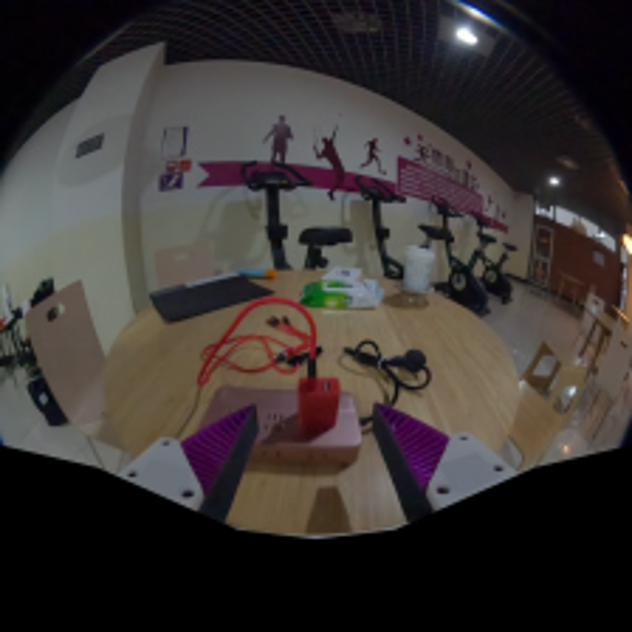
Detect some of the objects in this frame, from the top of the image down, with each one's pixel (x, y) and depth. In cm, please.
1. black exercise bike: [373, 190]; 211.2 cm
2. wooden chair: [181, 263]; 126.8 cm
3. white plastic cup: [418, 269]; 61.2 cm
4. black exercise bike: [495, 280]; 349.8 cm
5. black exercise bike: [461, 283]; 289.0 cm
6. green wipes package: [317, 294]; 60.8 cm
7. black laptop: [201, 297]; 60.9 cm
8. black power cable: [416, 362]; 33.9 cm
9. red charger: [317, 396]; 21.0 cm
10. pink power strip: [280, 438]; 20.9 cm

